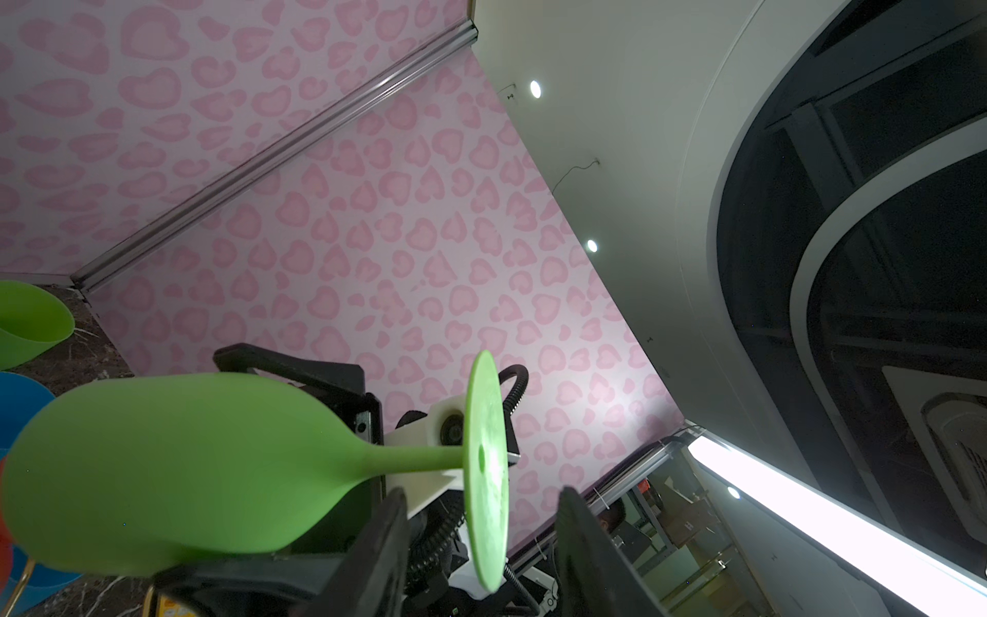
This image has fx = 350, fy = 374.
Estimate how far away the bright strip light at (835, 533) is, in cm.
50.9
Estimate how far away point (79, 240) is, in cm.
62.5
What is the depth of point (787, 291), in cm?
211.6
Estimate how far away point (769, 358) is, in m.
2.310
